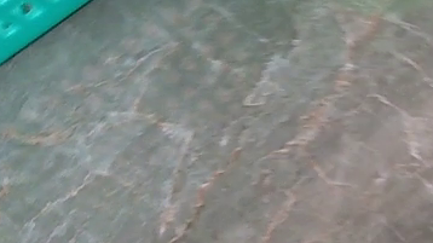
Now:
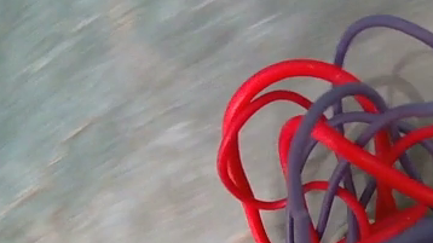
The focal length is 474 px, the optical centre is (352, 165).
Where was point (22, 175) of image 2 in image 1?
out of view
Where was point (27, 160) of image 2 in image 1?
out of view
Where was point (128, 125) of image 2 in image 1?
out of view
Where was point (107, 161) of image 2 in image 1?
out of view
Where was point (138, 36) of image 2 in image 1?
out of view
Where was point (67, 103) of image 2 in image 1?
out of view
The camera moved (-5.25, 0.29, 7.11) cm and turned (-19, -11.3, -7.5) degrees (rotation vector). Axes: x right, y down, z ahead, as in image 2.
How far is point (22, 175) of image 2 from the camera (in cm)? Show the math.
Match in image 1: out of view, so can't triangulate
Depth by eye ≈ 14.5 cm
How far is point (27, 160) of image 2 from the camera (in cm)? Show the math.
Match in image 1: out of view, so can't triangulate
Depth by eye ≈ 14.4 cm
